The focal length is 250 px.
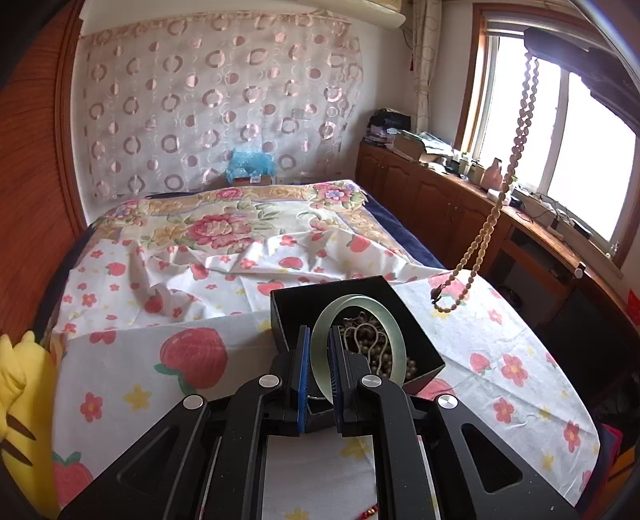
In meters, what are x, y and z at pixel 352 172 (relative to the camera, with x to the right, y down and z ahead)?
(0.302, -0.931, 2.160)

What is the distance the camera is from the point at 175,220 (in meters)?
0.955

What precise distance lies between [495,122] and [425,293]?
1.946m

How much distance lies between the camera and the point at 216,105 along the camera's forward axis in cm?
137.6

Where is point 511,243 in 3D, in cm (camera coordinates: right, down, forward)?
(99.3, -14.7, 98.4)

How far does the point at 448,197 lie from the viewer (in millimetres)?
1322

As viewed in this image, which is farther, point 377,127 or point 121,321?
point 377,127

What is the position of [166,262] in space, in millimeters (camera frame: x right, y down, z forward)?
(-506, -33, 698)

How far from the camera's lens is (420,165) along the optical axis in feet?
4.816

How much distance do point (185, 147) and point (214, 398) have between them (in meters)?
1.881

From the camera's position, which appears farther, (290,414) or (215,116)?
(215,116)

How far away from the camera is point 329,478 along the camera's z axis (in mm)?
149

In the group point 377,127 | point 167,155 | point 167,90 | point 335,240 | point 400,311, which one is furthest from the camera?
point 377,127

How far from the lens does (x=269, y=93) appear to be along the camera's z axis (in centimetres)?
147.4

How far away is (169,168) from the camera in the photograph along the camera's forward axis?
4.925 ft

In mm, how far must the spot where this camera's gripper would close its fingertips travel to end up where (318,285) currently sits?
118

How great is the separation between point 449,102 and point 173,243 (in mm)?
2128

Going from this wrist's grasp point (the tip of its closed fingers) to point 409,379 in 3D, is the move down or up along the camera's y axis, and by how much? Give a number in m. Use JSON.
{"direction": "down", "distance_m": 0.066}

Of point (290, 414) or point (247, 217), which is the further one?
point (247, 217)

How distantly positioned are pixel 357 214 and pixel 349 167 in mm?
1159

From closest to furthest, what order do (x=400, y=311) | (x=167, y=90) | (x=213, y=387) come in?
(x=213, y=387) < (x=400, y=311) < (x=167, y=90)

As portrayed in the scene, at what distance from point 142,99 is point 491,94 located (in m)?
2.616

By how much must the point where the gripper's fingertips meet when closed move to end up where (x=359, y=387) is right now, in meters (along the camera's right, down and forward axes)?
(0.014, 0.004, -0.054)

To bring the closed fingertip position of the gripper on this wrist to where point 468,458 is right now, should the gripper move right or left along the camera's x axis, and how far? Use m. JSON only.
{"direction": "right", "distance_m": 0.038}

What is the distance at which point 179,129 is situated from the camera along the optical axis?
1.360m

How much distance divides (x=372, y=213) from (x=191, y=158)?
1405 mm

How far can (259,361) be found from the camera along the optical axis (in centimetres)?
23.2
